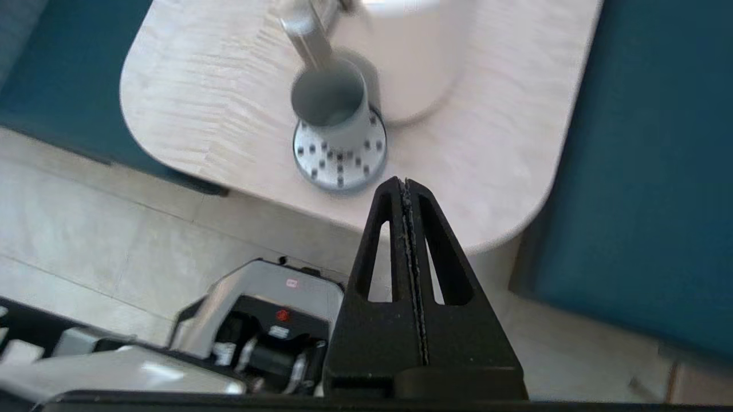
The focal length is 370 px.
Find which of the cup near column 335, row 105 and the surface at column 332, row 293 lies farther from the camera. the surface at column 332, row 293
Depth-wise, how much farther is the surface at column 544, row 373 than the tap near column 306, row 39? about 87.6 cm
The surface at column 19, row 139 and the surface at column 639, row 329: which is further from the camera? the surface at column 19, row 139
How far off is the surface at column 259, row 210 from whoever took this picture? about 128.4 cm
